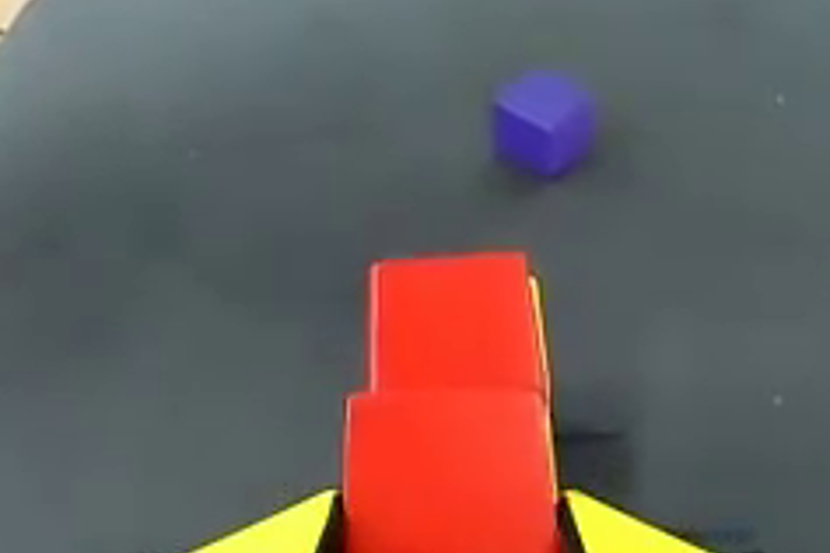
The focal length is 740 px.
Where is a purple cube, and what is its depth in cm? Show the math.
Pixel: (544, 117)
Endpoints: (544, 71), (544, 176)
Size in the image = 176 − 71 = 105 px
Actual size ≈ 4.6 cm
Depth = focal length × actual size ÷ size in the image = 740 × 4.6 ÷ 105 = 32.4 cm
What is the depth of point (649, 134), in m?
0.332
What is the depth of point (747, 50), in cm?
37.4
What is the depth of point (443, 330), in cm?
12.9
